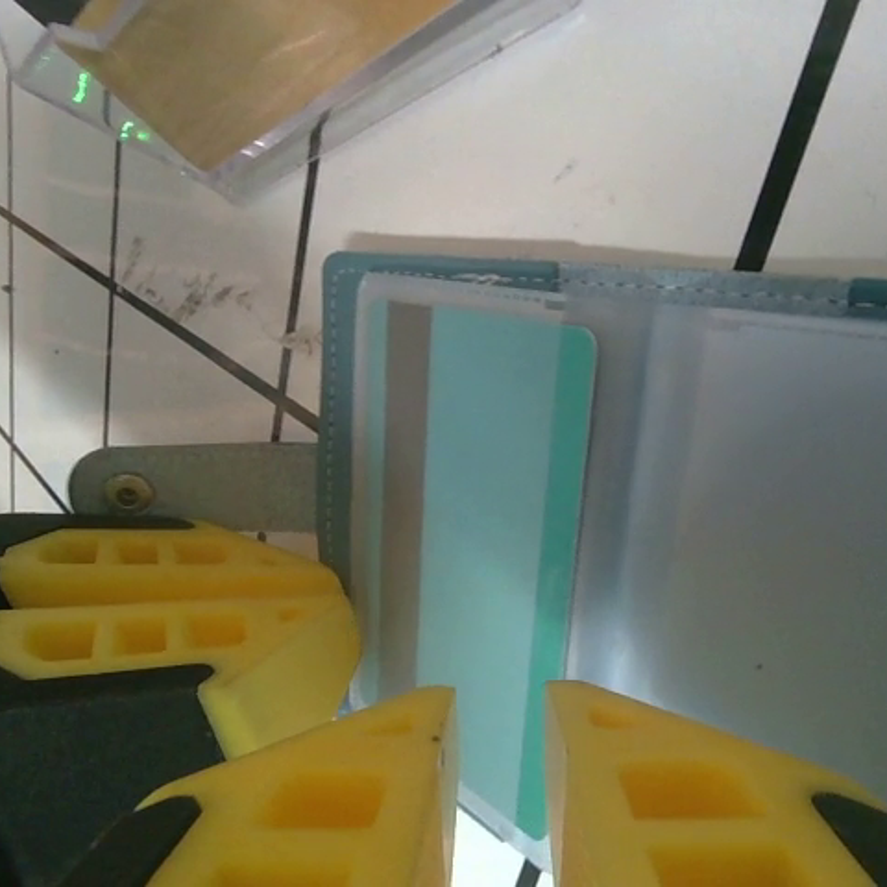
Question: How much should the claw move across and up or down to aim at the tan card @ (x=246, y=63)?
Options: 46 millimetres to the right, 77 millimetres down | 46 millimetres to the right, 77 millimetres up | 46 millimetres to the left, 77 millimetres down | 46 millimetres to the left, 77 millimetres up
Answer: 46 millimetres to the left, 77 millimetres up

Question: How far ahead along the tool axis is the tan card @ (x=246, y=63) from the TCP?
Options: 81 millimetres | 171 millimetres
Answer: 81 millimetres

